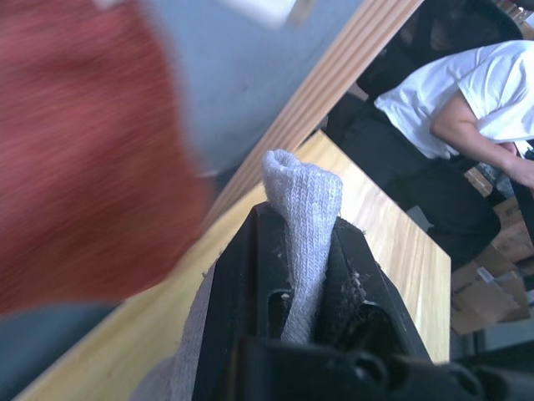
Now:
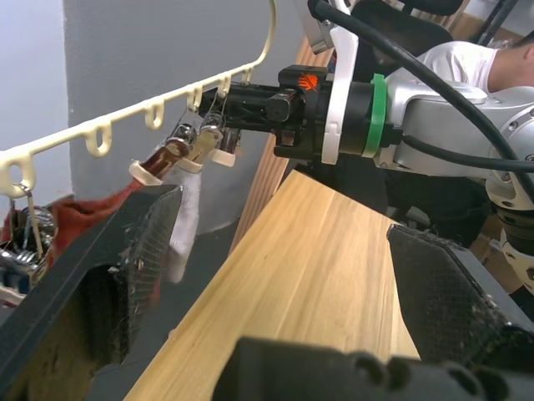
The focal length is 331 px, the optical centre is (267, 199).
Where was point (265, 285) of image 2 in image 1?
hidden
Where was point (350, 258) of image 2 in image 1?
hidden
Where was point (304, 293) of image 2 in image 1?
hidden
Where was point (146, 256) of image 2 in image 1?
on the gripper
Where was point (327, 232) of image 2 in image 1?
hidden
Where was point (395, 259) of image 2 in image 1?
on the gripper
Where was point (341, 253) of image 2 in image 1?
hidden
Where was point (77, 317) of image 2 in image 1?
on the gripper
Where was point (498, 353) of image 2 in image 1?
on the gripper
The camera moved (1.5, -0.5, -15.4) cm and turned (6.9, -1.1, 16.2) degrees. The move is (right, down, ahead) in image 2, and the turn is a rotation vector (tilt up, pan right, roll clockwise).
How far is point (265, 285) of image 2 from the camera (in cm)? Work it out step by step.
In image 1: hidden, so can't triangulate
Estimated depth ≈ 45.7 cm
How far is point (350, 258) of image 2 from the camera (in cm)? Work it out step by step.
In image 1: hidden, so can't triangulate
Estimated depth ≈ 52.3 cm
